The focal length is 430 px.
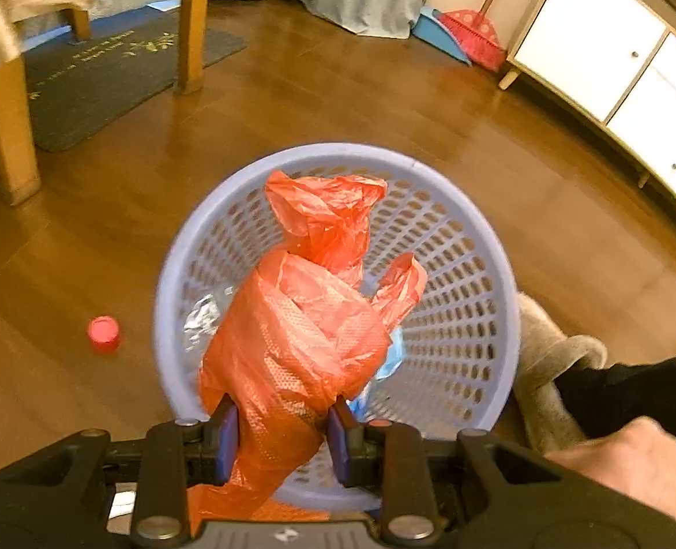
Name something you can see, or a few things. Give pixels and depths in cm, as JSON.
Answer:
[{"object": "crumpled orange plastic bag", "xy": [308, 326], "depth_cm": 13.8}, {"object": "lavender basket", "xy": [481, 257], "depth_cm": 28.7}]

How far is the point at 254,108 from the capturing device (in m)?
0.74

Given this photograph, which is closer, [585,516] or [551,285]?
[585,516]

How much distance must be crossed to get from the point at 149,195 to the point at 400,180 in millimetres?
394

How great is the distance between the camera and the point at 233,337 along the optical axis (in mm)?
140

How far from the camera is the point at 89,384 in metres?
0.37

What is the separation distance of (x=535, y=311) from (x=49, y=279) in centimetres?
63.0

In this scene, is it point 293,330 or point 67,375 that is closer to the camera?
point 293,330

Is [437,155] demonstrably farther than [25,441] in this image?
Yes

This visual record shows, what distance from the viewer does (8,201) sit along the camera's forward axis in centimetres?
45.0

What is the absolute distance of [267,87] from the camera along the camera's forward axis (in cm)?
80.1

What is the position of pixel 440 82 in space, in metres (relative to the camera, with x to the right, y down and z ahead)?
(0.302, -0.546, 1.127)

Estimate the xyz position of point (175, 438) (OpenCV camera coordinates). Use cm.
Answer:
(-3.7, 3.7, 8.9)

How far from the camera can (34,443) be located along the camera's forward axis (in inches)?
12.40

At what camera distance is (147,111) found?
2.134 ft

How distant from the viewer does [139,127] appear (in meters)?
0.62

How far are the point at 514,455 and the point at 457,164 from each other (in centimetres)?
85.2

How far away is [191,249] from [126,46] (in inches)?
30.98
